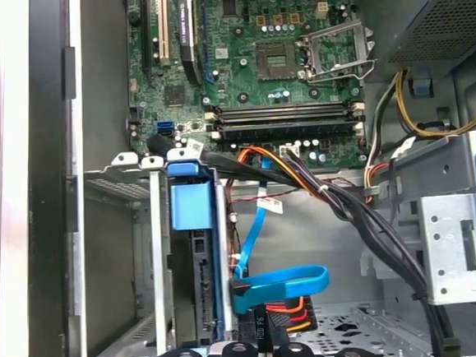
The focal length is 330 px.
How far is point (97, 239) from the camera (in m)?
0.258
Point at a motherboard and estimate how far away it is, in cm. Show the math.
Position in the image: (230, 74)
Edge pixels: (130, 84), (361, 84)
Apparent span = 361 - 130 = 231 px
Real span ≈ 24.8 cm
Depth = focal length × real span / apparent span = 330 × 24.8 / 231 = 35.4 cm
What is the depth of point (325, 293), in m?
0.343
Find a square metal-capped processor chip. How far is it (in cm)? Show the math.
Position in the image: (276, 57)
Edge pixels: (256, 61), (295, 61)
Apparent span = 295 - 256 = 39 px
Real span ≈ 4.1 cm
Depth = focal length × real span / apparent span = 330 × 4.1 / 39 = 34.7 cm
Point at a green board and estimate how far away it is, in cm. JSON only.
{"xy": [256, 63], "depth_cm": 35.1}
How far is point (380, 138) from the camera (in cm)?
33.8
